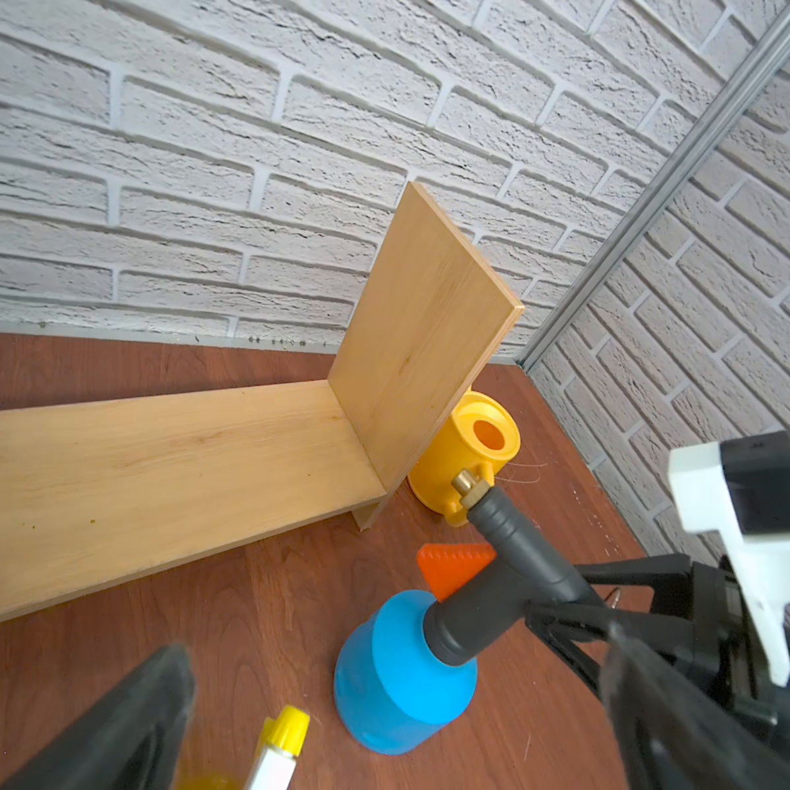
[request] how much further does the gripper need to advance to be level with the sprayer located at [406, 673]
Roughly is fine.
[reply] 5 inches
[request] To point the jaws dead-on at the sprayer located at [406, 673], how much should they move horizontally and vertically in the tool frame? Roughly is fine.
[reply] right by 0 inches; down by 8 inches
